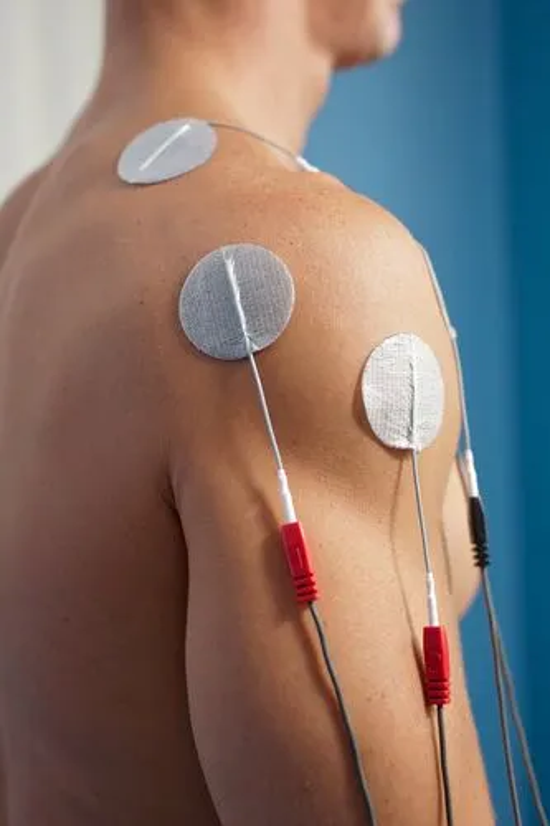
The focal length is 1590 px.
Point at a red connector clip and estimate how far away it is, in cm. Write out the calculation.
Location: (299, 562)
Edges: (289, 522), (309, 602)
Size in the image = sqrt((309 - 289)^2 + (602 - 522)^2) = 82 px
Physical size ≈ 3.4 cm
Depth = focal length * physical size / size in the image = 1590 * 3.4 / 82 = 65.9 cm
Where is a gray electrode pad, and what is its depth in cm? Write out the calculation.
Location: (403, 392)
Edges: (398, 334), (410, 450)
Size in the image = sqrt((410 - 398)^2 + (450 - 334)^2) = 117 px
Physical size ≈ 5.1 cm
Depth = focal length * physical size / size in the image = 1590 * 5.1 / 117 = 69.3 cm
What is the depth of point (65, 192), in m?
0.83
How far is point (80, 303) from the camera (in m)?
0.76
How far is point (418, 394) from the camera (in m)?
0.71
